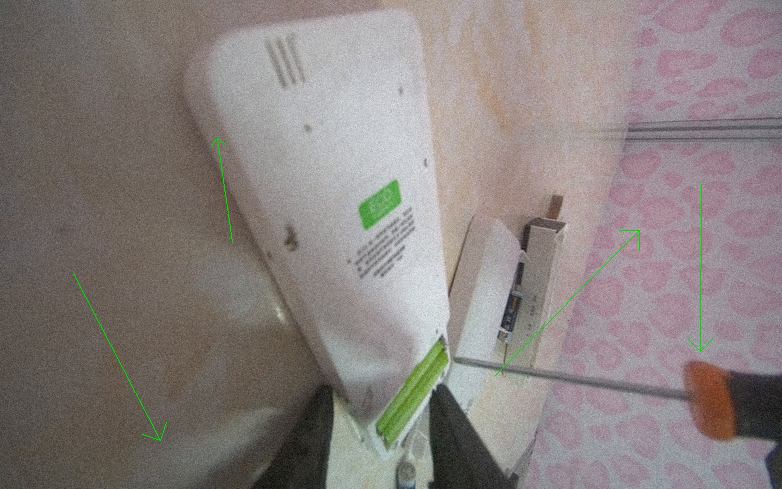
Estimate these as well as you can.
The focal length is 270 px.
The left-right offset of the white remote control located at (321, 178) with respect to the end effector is 1.1 cm left.
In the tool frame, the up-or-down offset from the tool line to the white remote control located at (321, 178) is 7.4 cm up.
